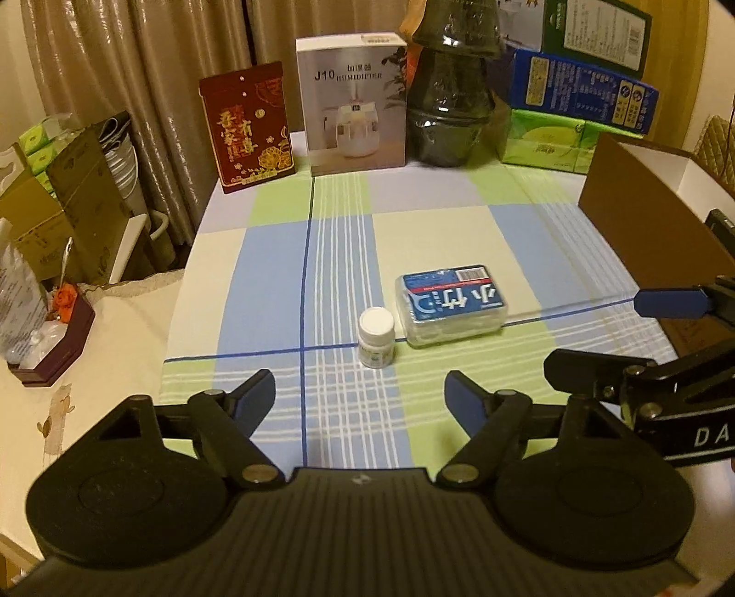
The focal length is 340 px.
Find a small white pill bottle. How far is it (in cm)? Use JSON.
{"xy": [376, 334], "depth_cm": 23.1}
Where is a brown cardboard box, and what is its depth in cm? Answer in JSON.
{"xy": [90, 210], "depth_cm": 76.1}
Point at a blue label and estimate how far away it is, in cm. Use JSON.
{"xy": [460, 291], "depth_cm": 26.8}
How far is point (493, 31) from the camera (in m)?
0.305
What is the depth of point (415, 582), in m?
0.035
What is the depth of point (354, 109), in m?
0.389
